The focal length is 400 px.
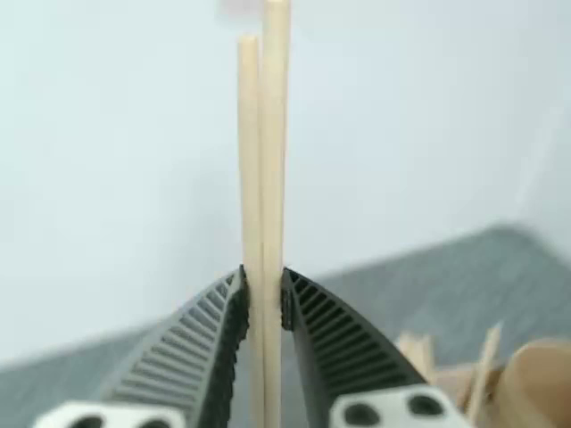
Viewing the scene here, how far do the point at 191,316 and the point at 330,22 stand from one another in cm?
39.1

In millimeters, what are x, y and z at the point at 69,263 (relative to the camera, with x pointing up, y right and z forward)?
(-51, -230, 434)

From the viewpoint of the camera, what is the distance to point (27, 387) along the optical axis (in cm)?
44.0

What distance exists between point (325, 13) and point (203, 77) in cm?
13.9

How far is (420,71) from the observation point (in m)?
0.499

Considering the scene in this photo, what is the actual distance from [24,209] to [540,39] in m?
0.669

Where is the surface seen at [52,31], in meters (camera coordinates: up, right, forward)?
(0.148, -0.186, 0.324)

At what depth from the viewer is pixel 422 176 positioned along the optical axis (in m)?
0.598

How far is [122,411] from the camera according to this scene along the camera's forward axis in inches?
2.87

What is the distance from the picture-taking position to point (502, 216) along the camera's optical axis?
749 millimetres

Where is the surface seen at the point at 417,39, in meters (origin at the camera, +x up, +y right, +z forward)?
(0.206, 0.156, 0.473)

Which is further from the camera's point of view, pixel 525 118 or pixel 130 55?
pixel 525 118

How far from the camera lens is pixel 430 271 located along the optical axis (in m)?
0.640

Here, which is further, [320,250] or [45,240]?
[320,250]

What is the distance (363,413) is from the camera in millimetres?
73

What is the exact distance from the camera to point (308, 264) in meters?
0.589

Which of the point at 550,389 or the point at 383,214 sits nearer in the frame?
the point at 550,389

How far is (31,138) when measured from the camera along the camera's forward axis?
36.0 centimetres

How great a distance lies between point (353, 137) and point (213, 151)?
0.182 meters

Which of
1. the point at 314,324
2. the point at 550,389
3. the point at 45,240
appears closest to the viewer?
the point at 314,324

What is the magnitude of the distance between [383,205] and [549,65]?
0.317 meters

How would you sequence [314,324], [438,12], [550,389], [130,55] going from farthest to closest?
[438,12]
[130,55]
[550,389]
[314,324]

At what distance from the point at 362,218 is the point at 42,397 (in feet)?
1.475
